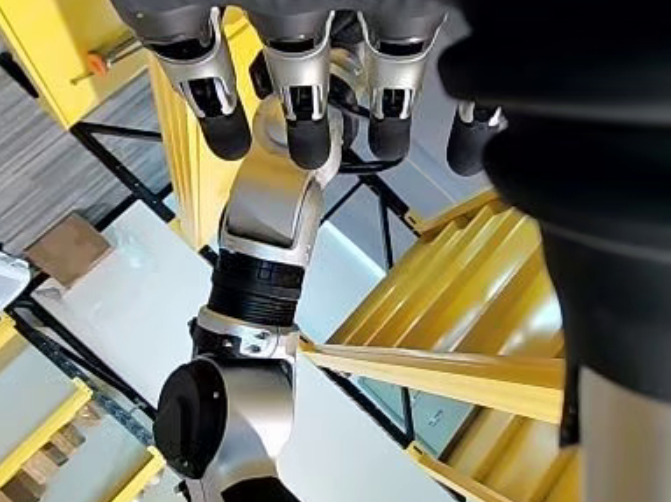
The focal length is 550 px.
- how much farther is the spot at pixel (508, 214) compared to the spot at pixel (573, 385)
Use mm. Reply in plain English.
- The distance from the camera to the spot at pixel (508, 214) exceeds that to the spot at pixel (573, 385) by 937 millimeters.
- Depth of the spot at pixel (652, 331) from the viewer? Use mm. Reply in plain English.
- The spot at pixel (652, 331) sits 64 millimeters from the camera.
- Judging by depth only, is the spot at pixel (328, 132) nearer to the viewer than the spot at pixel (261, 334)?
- Yep
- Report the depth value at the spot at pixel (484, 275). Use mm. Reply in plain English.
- The z-distance from the camera to the spot at pixel (484, 275) is 874 millimeters.
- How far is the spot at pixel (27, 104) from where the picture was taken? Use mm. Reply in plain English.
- The distance between the lens and the spot at pixel (27, 104) is 1571 millimeters.
